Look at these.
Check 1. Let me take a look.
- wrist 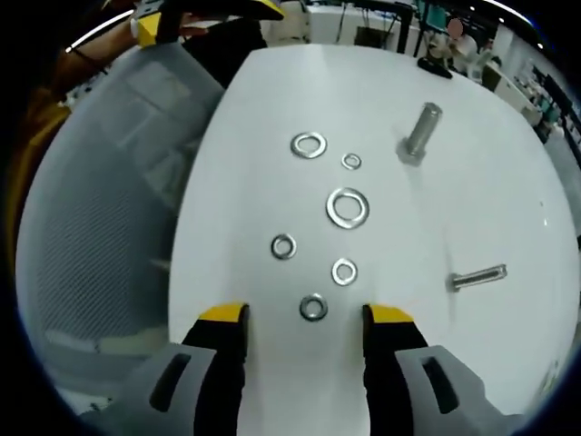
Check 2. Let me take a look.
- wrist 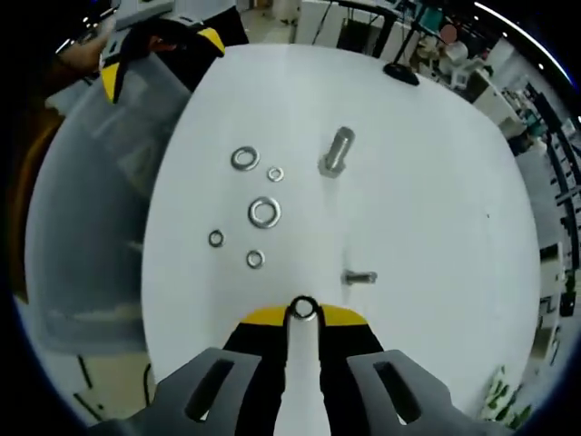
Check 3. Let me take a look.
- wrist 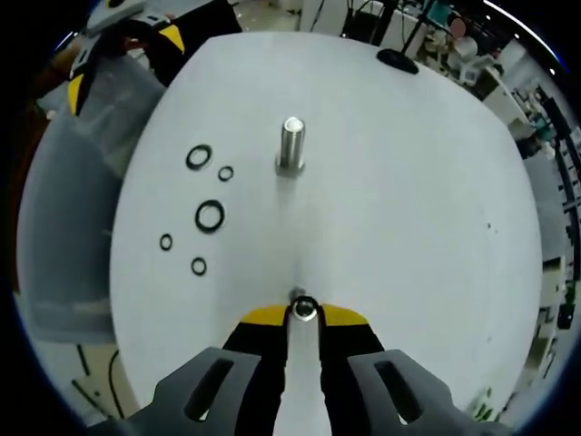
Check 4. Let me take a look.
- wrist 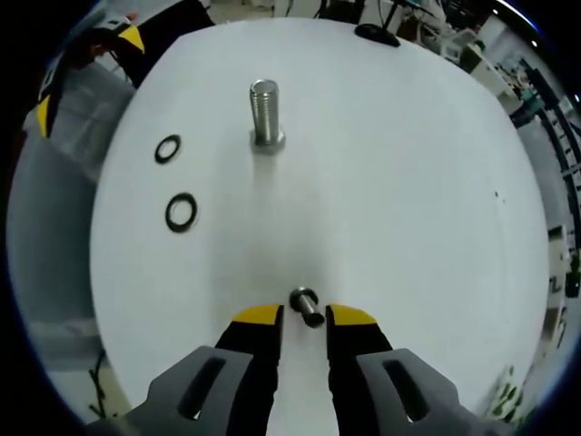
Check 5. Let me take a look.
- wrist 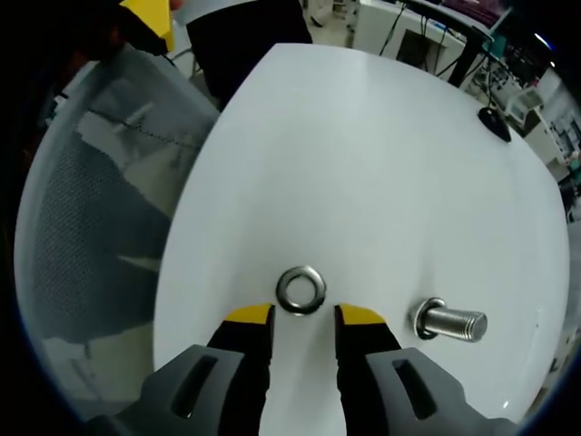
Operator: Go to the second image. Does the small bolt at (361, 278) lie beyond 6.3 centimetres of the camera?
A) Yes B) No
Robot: A)
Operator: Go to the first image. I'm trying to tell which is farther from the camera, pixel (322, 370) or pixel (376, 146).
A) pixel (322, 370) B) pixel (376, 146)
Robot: B)
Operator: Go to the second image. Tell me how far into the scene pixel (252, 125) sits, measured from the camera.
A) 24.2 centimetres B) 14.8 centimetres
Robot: A)
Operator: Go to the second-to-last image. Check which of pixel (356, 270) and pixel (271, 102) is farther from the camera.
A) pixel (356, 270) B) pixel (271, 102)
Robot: A)
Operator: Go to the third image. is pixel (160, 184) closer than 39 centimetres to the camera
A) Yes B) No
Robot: A)
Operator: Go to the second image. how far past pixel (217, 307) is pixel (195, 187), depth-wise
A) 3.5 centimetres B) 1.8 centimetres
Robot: A)
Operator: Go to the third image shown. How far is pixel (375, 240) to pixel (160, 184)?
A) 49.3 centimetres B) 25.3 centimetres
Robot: B)
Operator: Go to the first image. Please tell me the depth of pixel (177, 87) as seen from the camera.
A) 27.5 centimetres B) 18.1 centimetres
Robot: B)
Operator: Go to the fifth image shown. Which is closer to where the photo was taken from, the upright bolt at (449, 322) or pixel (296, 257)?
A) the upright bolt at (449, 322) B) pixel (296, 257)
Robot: A)
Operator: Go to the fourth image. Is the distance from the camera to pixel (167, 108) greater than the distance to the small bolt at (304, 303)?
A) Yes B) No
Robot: A)
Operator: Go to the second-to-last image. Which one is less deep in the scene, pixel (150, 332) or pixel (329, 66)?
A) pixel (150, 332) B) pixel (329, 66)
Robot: A)
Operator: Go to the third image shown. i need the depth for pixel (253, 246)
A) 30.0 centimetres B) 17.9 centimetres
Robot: B)
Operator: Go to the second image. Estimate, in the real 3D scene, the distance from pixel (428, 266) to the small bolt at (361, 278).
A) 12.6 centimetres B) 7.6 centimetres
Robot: A)
